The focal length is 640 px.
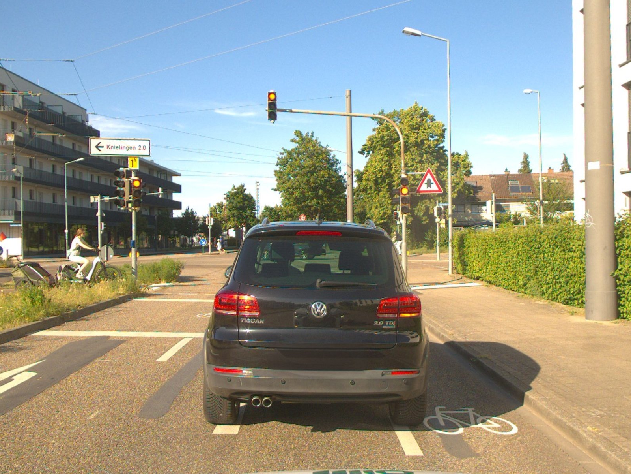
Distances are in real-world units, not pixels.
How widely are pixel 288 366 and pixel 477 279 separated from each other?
54.0 feet

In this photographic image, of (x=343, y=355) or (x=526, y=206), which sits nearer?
(x=343, y=355)

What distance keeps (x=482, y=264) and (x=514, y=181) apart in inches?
2300

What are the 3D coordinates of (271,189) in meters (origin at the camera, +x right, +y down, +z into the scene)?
(-4.82, -5.00, 69.96)

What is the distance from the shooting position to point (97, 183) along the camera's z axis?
261ft

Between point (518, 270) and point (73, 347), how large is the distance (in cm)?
1118

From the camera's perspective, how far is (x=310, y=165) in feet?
218

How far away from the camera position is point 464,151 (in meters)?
51.0

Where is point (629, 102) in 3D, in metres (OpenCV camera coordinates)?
(8.77, -3.56, 17.56)

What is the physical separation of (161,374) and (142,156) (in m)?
13.3

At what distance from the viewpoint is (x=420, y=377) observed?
15.7 feet

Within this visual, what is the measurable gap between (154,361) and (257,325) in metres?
3.75

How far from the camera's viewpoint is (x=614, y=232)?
10.7 metres

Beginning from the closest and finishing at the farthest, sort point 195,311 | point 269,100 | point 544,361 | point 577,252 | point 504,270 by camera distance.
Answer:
point 544,361 < point 577,252 < point 195,311 < point 504,270 < point 269,100

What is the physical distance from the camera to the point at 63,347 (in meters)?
8.87

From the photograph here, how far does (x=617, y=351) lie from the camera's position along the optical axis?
7.76 meters

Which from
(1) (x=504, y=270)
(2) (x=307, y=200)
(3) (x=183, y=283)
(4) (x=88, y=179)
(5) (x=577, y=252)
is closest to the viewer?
(5) (x=577, y=252)

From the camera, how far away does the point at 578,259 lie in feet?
40.5

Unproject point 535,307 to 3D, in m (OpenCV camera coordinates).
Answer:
(4.45, 1.35, 12.78)

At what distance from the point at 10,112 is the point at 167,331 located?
175 feet

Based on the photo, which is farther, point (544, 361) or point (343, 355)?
point (544, 361)

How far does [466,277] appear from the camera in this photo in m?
21.4
